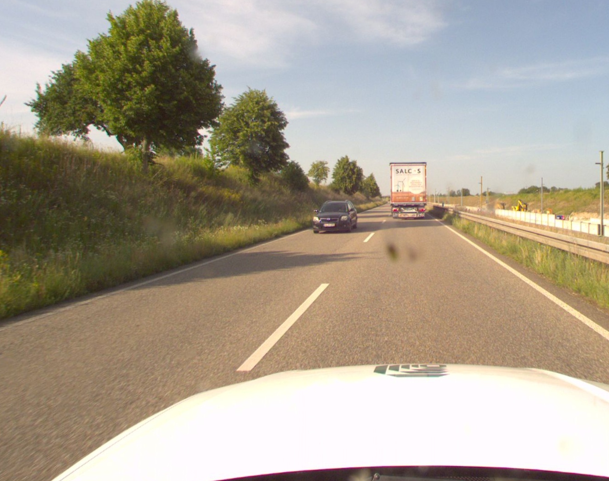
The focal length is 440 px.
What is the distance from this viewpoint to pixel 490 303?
609cm

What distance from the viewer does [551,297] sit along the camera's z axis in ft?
20.3

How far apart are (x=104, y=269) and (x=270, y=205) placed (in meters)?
21.6

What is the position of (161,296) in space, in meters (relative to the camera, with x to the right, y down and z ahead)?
(-2.28, 0.88, 8.35)

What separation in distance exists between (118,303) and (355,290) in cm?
374

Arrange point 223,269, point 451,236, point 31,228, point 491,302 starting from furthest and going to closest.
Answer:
point 451,236
point 31,228
point 223,269
point 491,302

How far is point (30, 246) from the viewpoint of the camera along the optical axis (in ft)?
41.0

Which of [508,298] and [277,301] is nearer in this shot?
[508,298]

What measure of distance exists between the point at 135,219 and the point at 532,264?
13.5 m

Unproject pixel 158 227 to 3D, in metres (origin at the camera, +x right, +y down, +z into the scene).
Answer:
(-5.00, -0.55, 17.67)

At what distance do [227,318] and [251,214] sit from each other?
21.0m

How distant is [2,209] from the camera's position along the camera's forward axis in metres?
12.8

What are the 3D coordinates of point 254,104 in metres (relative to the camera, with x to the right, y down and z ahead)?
(-3.41, -9.85, 33.32)

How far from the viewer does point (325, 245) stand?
1539 centimetres

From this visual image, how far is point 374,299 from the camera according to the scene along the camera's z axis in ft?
22.4

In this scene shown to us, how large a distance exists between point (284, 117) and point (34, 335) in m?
32.2

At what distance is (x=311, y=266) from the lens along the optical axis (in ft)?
34.7

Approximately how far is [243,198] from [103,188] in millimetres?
11819

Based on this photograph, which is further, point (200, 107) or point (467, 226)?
point (200, 107)

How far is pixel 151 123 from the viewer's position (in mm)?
21335

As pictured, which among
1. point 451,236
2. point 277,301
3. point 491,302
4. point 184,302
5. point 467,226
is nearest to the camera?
point 491,302

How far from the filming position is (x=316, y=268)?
1024 centimetres

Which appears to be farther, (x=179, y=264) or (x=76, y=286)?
(x=179, y=264)
